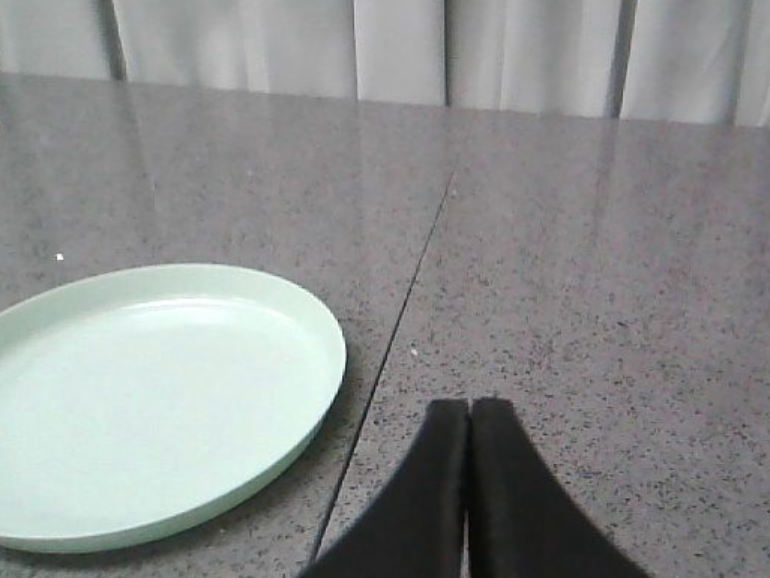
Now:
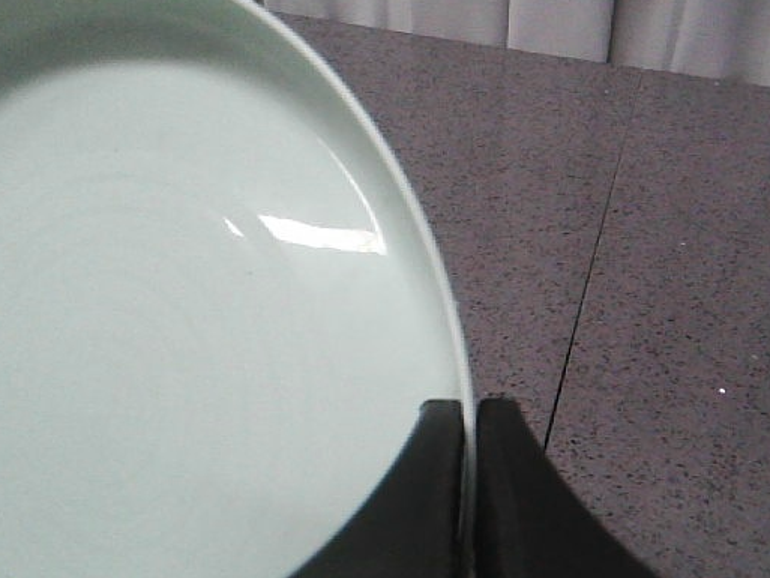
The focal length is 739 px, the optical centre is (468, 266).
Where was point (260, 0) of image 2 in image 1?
[123, 74]
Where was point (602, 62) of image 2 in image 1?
[441, 106]
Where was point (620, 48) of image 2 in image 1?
[457, 92]
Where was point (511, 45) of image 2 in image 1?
[360, 97]
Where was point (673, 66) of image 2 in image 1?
[502, 105]
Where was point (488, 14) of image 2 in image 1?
[338, 70]
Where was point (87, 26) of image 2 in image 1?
out of view
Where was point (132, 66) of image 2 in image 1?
out of view
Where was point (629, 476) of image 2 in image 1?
[464, 366]
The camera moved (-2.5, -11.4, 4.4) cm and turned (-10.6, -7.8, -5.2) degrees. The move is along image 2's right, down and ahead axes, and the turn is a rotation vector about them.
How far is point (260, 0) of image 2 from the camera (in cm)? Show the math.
Match in image 1: (123, 74)
Lens distortion: small
Corrected for the turn = (123, 74) rotated by (10.6, 7.8, 5.2) degrees = (245, -94)
Disparity in y = -94 - 0 = -94 px
Pixels from centre = -94 - 266 = -360 px
Depth = (focal length * move down - pixels from centre * move ahead) / disparity = (739 * (-11.4) - (-360) * 4.4) / (-94) = (-8424.6 - (-1584)) / (-94) = -6840.6 / (-94) = 72.8 cm
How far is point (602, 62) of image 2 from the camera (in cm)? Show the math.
Match in image 1: (441, 106)
Lens distortion: small
Corrected for the turn = (441, 106) rotated by (10.6, 7.8, 5.2) degrees = (566, -44)
Disparity in y = -44 - 62 = -106 px
Pixels from centre = -44 - 266 = -310 px
Depth = (focal length * move down - pixels from centre * move ahead) / disparity = (739 * (-11.4) - (-310) * 4.4) / (-106) = (-8424.6 - (-1364)) / (-106) = -7060.6 / (-106) = 66.6 cm
